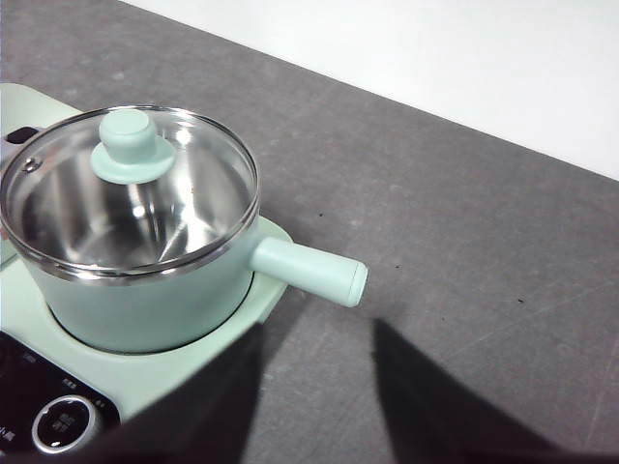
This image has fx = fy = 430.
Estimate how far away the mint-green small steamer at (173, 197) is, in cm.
30.8
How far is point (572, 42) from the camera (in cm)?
54.0
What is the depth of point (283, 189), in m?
0.516
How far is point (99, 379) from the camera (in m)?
0.283
